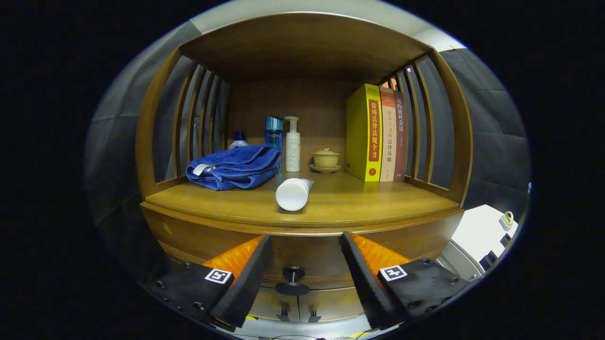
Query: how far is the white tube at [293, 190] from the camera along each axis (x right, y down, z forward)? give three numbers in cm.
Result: (-1.7, 2.0, 18.9)
